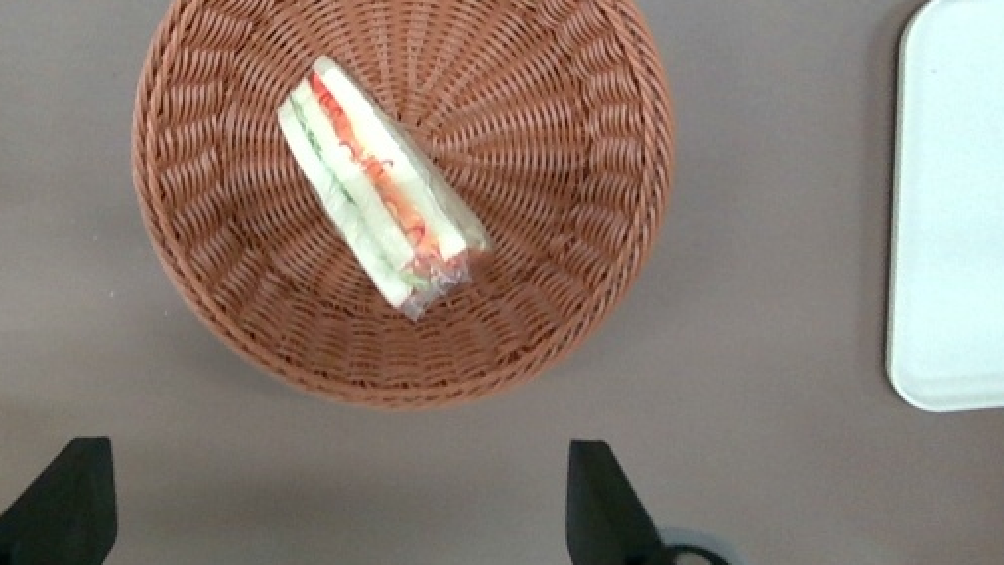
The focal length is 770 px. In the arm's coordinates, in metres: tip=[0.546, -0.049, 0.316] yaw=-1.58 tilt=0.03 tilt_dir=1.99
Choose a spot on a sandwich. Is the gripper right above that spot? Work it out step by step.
Sandwich: at (381, 191)
Spot straight below the gripper: (386, 241)
Offset right in the picture ≈ -0.002 m
Offset up in the picture ≈ 0.020 m
Picture right, in the arm's axes = (cos(yaw), sin(yaw)) = (cos(-1.58), sin(-1.58)) = (-0.009, -1.000)
Picture up, in the arm's axes = (-sin(yaw), cos(yaw)) = (1.000, -0.009)
Move = offset right × picture right + offset up × picture up = -0.002 × (-0.009, -1.000) + 0.020 × (1.000, -0.009) = (0.020, 0.002) m
Goal = tip + move = (0.546, -0.049) + (0.020, 0.002) = (0.566, -0.047) m
Distance to move = √(0.020² + 0.002²) = 0.02010 m
Lined up (within 0.02 m)? 0.02010 ≥ 0.02, so no
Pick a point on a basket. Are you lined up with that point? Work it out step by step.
Basket: at (560, 18)
Spot straight below the gripper: (386, 241)
Offset right in the picture ≈ 0.095 m
Offset up in the picture ≈ 0.105 m
Picture right, in the arm's axes = (cos(yaw), sin(yaw)) = (cos(-1.58), sin(-1.58)) = (-0.009, -1.000)
Picture up, in the arm's axes = (-sin(yaw), cos(yaw)) = (1.000, -0.009)
Move = offset right × picture right + offset up × picture up = 0.095 × (-0.009, -1.000) + 0.105 × (1.000, -0.009) = (0.104, -0.096) m
Goal = tip + move = (0.546, -0.049) + (0.104, -0.096) = (0.650, -0.145) m
Distance to move = √(0.104² + (-0.096)²) = 0.142 m
Lined up (within 0.02 m)? 0.142 ≥ 0.02, so no
